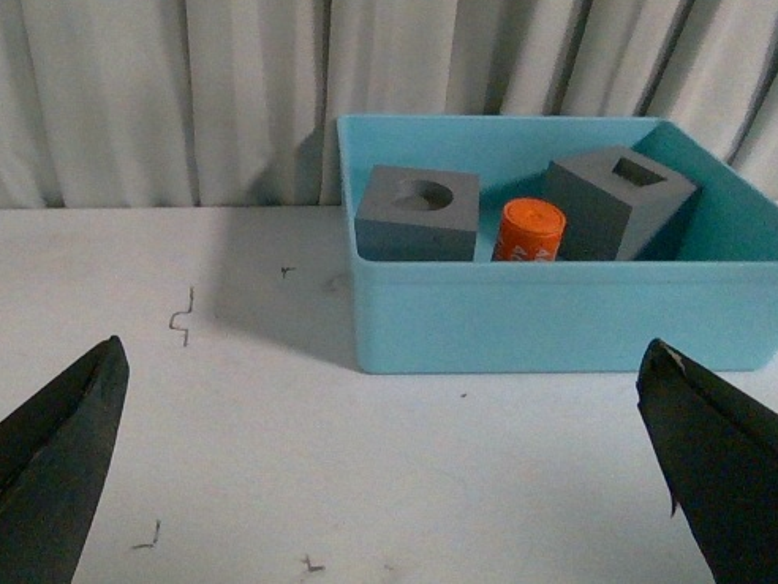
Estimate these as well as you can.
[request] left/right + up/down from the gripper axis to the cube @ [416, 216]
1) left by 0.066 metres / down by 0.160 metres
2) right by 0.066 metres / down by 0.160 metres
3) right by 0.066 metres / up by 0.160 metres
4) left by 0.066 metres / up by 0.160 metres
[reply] 2) right by 0.066 metres / down by 0.160 metres
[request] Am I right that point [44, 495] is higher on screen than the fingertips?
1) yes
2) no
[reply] 2) no
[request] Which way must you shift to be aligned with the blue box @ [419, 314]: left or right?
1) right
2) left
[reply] 1) right
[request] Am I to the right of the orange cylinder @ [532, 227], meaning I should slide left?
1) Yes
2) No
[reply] 2) No
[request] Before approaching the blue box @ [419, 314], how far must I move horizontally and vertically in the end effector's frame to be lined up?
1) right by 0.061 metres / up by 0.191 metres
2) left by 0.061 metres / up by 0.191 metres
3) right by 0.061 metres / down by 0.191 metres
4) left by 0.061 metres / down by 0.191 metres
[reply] 3) right by 0.061 metres / down by 0.191 metres
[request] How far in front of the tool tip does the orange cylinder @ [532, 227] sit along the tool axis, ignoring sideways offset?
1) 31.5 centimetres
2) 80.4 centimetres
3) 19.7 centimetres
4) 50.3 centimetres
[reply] 1) 31.5 centimetres
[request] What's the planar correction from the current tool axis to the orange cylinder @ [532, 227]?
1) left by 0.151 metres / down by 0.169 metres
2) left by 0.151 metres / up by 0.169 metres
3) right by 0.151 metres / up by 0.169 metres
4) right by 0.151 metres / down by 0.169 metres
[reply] 4) right by 0.151 metres / down by 0.169 metres
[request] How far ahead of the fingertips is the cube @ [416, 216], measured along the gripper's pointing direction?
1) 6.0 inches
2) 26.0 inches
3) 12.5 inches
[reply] 3) 12.5 inches
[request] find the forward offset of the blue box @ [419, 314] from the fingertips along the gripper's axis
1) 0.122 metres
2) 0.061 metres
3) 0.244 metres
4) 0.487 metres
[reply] 3) 0.244 metres
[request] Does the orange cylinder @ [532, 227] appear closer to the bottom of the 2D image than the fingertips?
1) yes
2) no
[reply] 2) no
